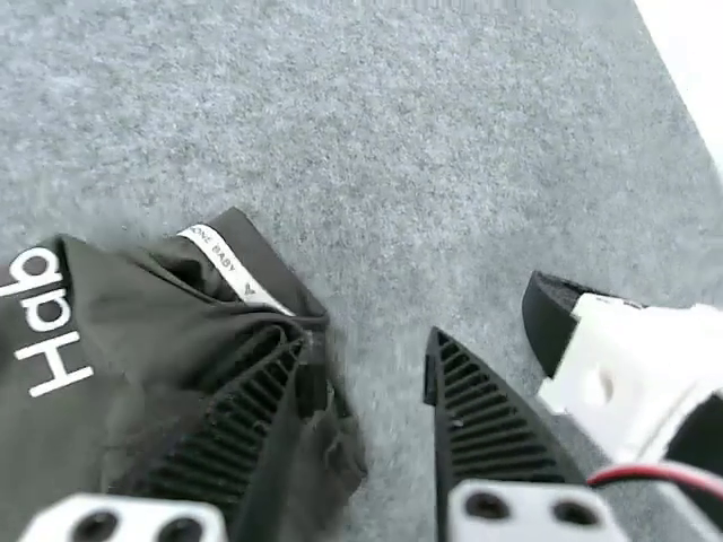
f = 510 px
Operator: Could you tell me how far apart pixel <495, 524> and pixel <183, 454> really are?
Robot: 0.050m
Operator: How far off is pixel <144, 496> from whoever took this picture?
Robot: 0.077m
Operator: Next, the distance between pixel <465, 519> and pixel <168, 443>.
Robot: 0.050m
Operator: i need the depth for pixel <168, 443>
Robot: 0.088m
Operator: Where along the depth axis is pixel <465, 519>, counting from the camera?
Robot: 0.071m
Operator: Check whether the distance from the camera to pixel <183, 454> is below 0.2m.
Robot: yes
